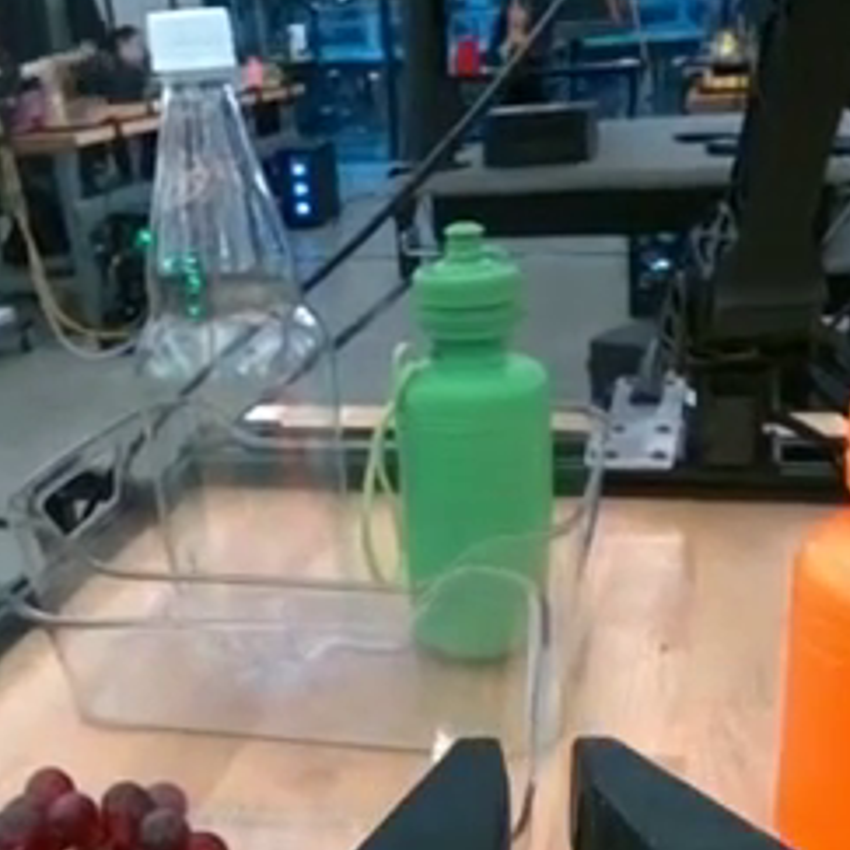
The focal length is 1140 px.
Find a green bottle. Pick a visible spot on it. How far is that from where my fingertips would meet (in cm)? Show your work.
Where the fingertips would meet: at (530, 777), depth: about 11.0 cm
Green bottle: at (473, 386), depth: about 48.9 cm
Forward = object depth - fingertip depth = 48.9 - 11.0 = 37.9 cm
Right of the fingertips: about 1.1 cm
Down from the fingertips: about -10.2 cm
Distance = sqrt(forward^2 + right^2 + down^2) = sqrt(37.9^2 + 1.1^2 + (-10.2)^2) = 39.3 cm
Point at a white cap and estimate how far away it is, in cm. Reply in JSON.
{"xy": [187, 36], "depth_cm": 41.3}
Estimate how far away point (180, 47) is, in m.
0.412
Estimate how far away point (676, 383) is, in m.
0.823
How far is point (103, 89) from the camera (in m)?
4.751
